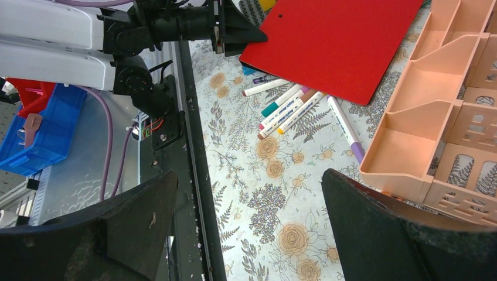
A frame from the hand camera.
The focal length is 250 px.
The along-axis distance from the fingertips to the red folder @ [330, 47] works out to 11.8 in.
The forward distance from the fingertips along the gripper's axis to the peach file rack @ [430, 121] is 4.5 in.
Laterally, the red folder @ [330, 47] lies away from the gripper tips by 5.1 in right.
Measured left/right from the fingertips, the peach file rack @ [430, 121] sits 7.8 in right.
